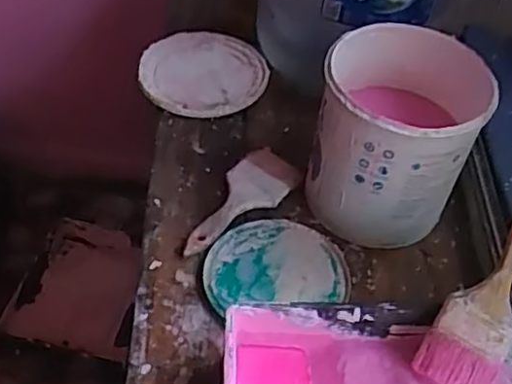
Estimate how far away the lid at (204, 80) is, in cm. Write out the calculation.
Opposite edges: (137, 74), (270, 74)
Physical span across the line of sight ≈ 18.6 cm
Span in the image = 270 - 137 = 133 px
Focal length ≈ 650 px
Depth = focal length · physical span / span in the image = 650 · 18.6 / 133 = 90.9 cm
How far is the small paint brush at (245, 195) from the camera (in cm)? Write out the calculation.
Opposite edges: (184, 257), (282, 159)
Physical span across the line of sight ≈ 16.7 cm
Span in the image = √((282 - 184)² + (257 - 159)²) = 139 px
Depth = focal length · physical span / span in the image = 650 · 16.7 / 139 = 78.1 cm
